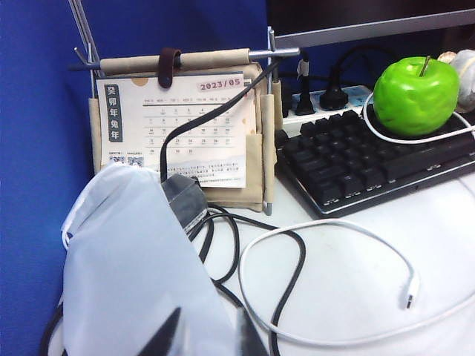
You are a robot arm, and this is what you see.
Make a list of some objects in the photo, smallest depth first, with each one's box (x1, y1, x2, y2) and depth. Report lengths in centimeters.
- white drawstring bag: [63, 163, 235, 356], 24.0 cm
- white charging cable: [238, 219, 475, 348], 26.0 cm
- green apple: [374, 57, 459, 136], 32.9 cm
- black keyboard: [275, 111, 475, 217], 34.7 cm
- desk calendar: [97, 72, 256, 188], 35.3 cm
- computer monitor: [267, 0, 475, 47], 36.6 cm
- black plug: [320, 66, 348, 110], 46.2 cm
- black plug: [295, 50, 315, 116], 46.6 cm
- black plug: [281, 81, 292, 118], 47.4 cm
- white power strip: [283, 85, 371, 137], 50.1 cm

